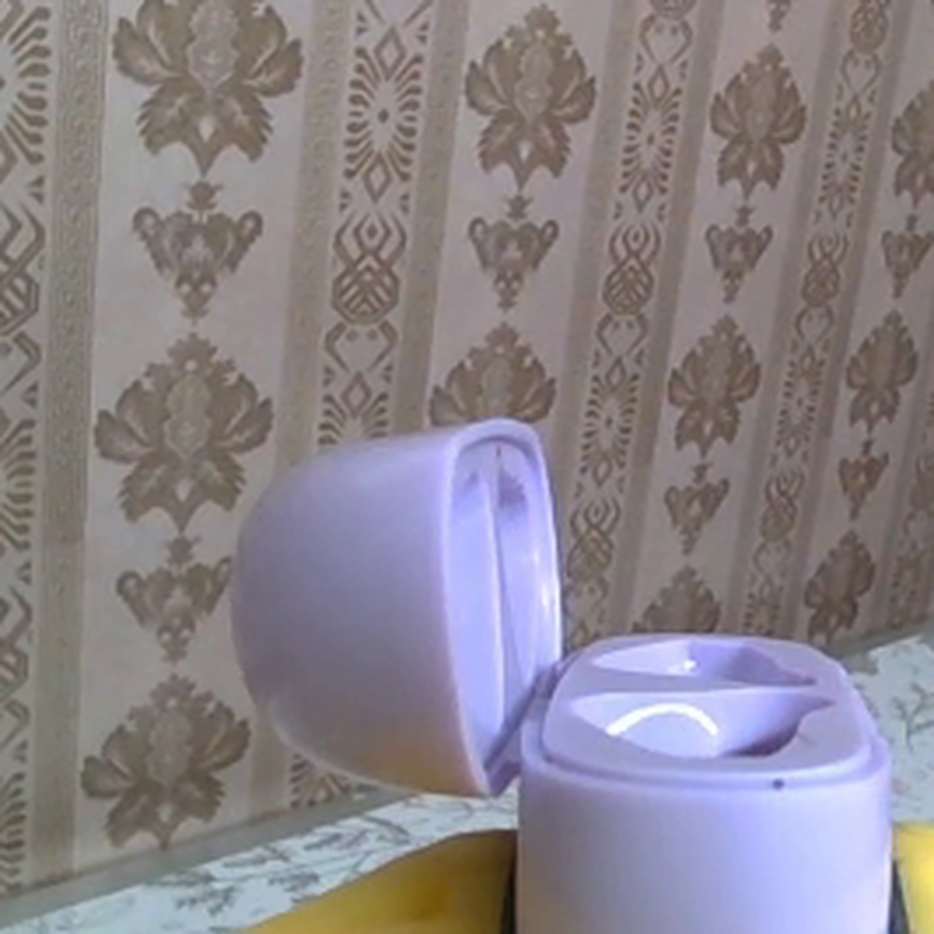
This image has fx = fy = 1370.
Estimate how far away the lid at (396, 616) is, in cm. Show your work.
Real span ≈ 2.0 cm
Opposite edges: (387, 437), (405, 786)
Span in pixels = √((405 - 387)² + (786 - 437)²) = 349 px
Distance = focal length × real span / span in pixels = 1370 × 2.0 / 349 = 7.9 cm
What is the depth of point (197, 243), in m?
0.487
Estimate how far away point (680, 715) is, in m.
0.079
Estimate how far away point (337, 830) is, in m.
0.549
